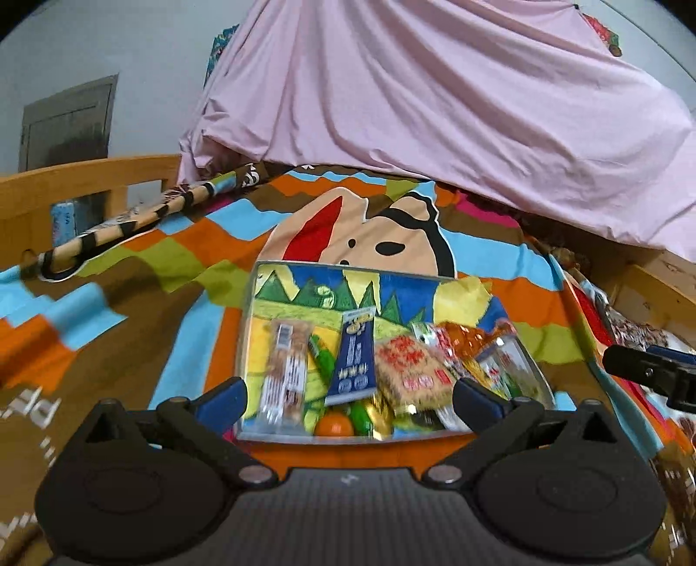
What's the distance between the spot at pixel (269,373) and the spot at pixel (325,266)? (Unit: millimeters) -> About 193 millimeters.
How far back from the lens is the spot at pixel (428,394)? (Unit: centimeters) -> About 30.4 centimeters.
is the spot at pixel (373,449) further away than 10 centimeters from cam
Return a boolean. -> True
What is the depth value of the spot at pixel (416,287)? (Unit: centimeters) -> About 47.4 centimeters.
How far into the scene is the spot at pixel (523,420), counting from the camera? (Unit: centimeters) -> About 8.1 centimeters.
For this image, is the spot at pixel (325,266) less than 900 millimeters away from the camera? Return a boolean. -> True
